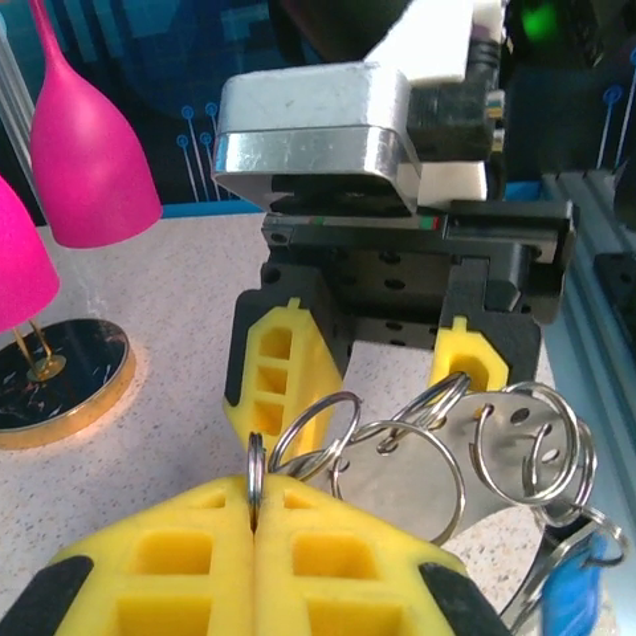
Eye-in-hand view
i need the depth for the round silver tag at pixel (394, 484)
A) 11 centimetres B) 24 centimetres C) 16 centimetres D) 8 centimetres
A
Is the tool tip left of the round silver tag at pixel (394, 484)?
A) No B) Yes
B
